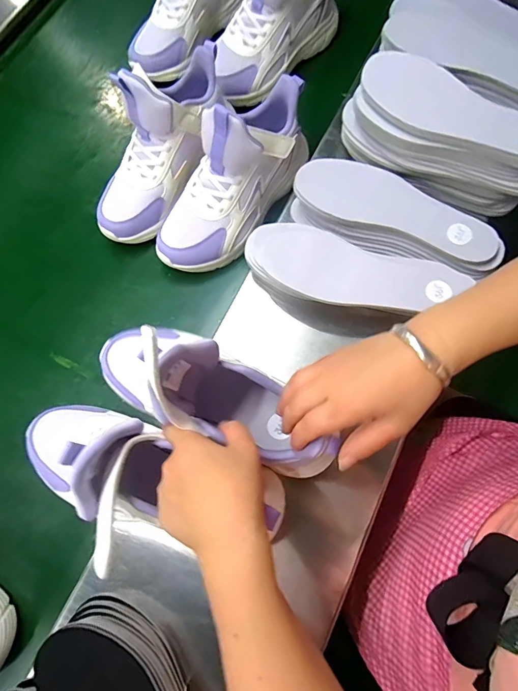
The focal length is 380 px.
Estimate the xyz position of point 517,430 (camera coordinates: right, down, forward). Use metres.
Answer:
(0.320, 0.105, 0.473)

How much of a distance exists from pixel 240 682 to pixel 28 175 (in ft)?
2.097

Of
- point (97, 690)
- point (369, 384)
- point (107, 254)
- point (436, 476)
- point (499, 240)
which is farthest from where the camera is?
point (107, 254)

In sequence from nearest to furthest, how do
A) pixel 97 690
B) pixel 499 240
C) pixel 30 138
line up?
pixel 97 690 → pixel 499 240 → pixel 30 138

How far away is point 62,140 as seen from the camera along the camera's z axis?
573 mm

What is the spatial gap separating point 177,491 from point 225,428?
6.2 cm

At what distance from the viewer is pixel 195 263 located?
47.7 cm

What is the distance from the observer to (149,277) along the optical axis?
0.504 meters

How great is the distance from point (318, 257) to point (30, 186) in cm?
43.4

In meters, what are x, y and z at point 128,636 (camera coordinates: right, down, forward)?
(-0.112, 0.250, 0.329)

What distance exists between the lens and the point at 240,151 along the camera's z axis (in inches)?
16.15

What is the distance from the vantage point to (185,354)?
0.997 feet

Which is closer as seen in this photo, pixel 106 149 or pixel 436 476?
pixel 436 476

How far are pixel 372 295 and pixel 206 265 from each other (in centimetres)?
20.7

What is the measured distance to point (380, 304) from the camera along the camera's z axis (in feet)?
1.321

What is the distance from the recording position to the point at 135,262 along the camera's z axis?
0.513 m

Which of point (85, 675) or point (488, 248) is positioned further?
point (488, 248)

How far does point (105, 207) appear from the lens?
0.483 m

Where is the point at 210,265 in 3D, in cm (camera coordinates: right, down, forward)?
(-6.1, -10.1, 48.4)

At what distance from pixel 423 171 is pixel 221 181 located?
9.35 inches

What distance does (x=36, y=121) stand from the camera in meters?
0.589

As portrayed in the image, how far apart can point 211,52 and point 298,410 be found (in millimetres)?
457
